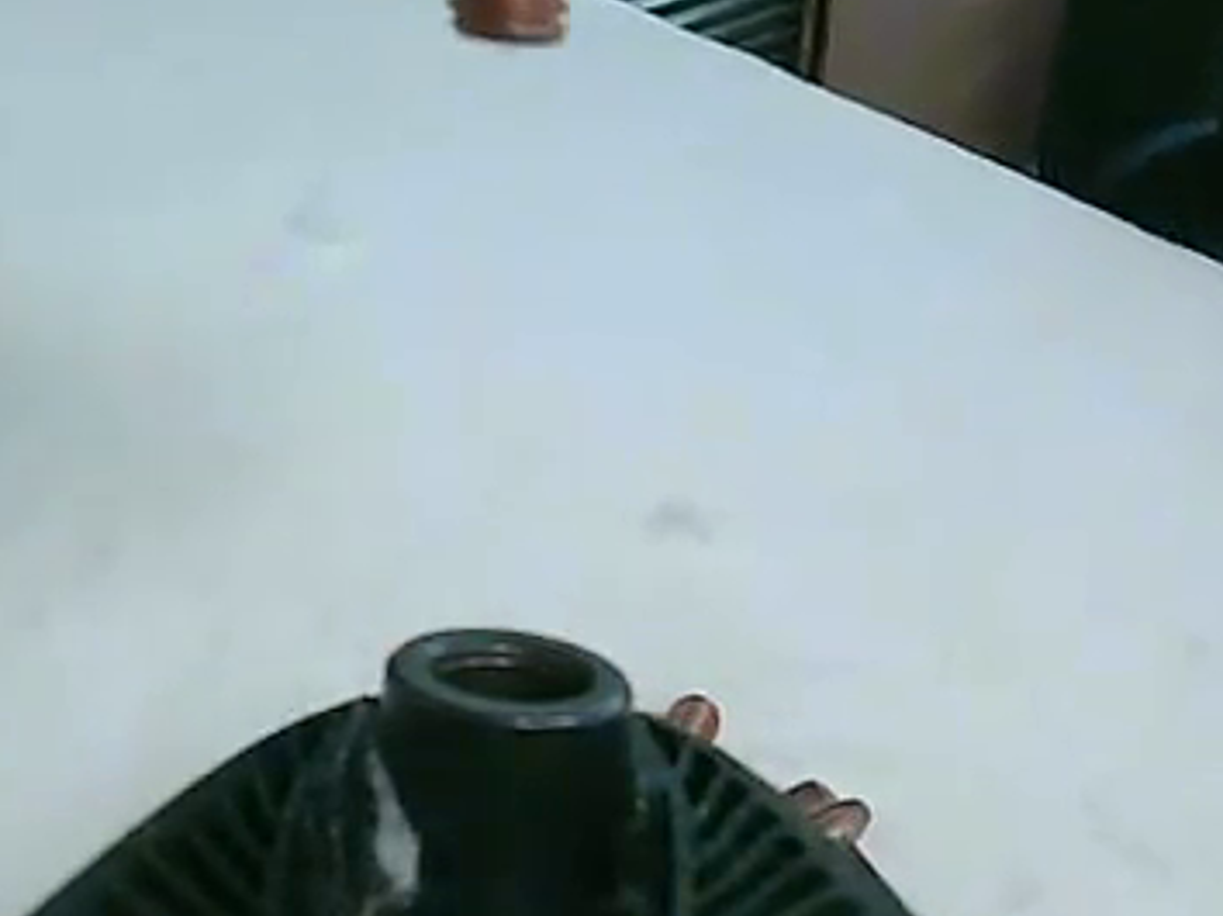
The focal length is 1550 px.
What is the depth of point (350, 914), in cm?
12.7
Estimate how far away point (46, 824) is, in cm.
25.2
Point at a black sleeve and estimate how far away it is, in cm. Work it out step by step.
Location: (492, 855)
Edges: (369, 874), (608, 912)
Size in the image = √((608 − 369)² + (912 − 874)²) = 242 px
True size ≈ 2.0 cm
Distance = focal length × true size / size in the image = 1550 × 2.0 / 242 = 12.8 cm
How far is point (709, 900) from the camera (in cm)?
10.8
